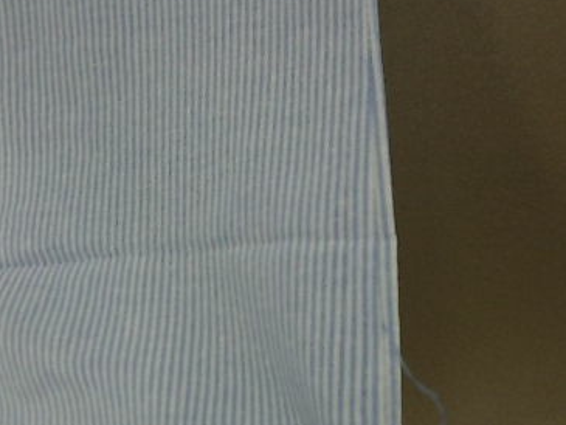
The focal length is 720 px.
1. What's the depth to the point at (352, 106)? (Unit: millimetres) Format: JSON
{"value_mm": 214}
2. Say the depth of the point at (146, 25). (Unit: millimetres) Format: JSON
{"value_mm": 228}
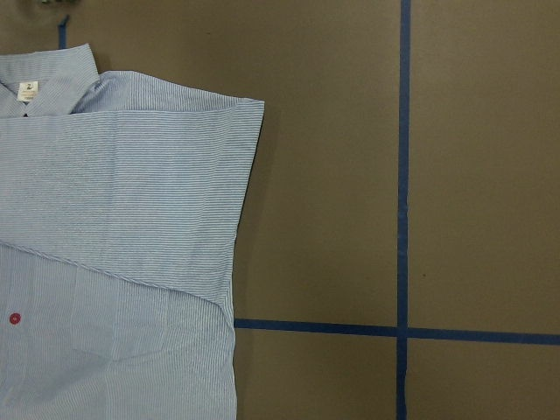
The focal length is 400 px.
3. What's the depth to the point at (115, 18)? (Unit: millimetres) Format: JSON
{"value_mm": 480}
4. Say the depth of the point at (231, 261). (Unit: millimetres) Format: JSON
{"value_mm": 425}
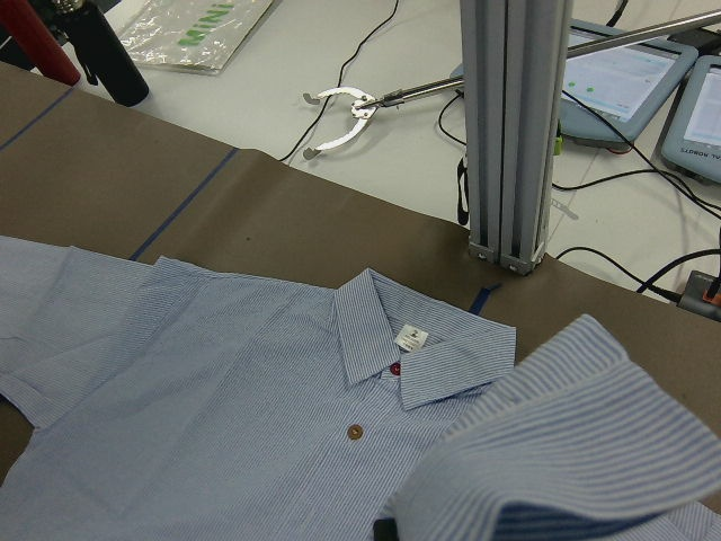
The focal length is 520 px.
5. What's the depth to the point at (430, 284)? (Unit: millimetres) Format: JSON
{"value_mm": 532}
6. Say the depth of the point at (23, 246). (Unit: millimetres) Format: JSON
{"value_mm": 692}
